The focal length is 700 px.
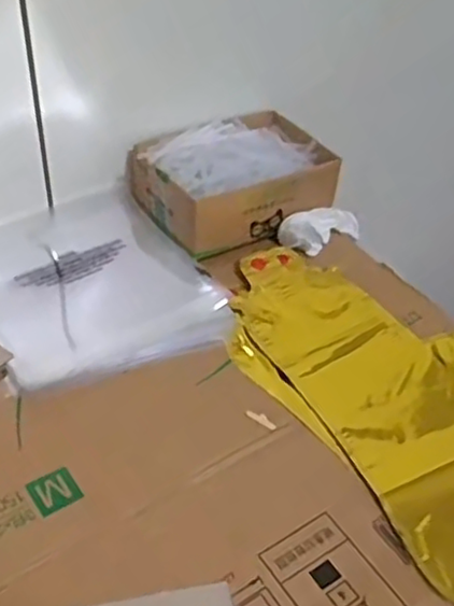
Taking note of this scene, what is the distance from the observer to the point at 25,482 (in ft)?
1.71

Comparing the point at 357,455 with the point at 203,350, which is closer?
the point at 357,455

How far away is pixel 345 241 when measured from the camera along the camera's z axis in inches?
30.74

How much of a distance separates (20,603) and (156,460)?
0.481 feet

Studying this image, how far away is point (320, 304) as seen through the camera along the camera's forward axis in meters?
0.69

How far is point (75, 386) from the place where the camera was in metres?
0.59

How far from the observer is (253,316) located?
0.67m

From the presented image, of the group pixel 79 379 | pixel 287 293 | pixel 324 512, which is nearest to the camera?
pixel 324 512

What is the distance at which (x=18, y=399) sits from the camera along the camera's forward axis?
22.76 inches

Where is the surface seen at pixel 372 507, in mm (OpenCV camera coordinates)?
(113, 158, 531)

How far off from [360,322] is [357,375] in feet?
0.22

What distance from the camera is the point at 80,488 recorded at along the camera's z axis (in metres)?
0.52

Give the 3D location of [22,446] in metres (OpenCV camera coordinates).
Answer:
(-0.163, 0.114, 0.545)

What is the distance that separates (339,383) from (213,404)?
4.42 inches

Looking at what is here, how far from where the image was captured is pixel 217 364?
0.63 metres

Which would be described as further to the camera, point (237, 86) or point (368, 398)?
point (237, 86)

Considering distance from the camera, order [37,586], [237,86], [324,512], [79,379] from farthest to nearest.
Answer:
[237,86], [79,379], [324,512], [37,586]

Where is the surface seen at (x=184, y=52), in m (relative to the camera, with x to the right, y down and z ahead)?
(-0.076, -0.439, 1.283)

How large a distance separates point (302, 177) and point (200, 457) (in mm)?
337

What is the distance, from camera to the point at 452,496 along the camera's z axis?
21.27 inches

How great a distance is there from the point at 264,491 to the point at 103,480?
0.408ft

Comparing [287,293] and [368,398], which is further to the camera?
[287,293]

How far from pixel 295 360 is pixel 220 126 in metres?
0.29
